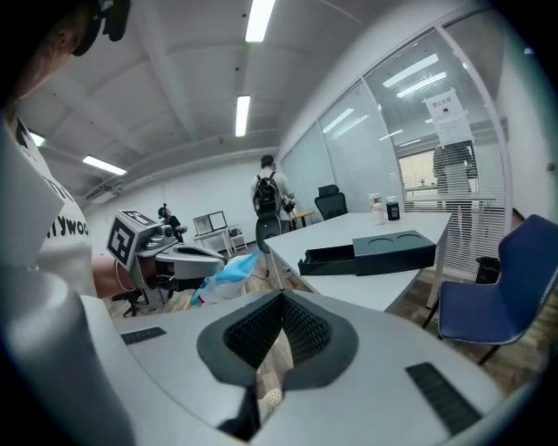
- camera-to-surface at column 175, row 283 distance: 0.6 ft.
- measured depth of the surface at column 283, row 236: 3.6 ft.
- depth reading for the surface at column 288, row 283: 5.4 ft.
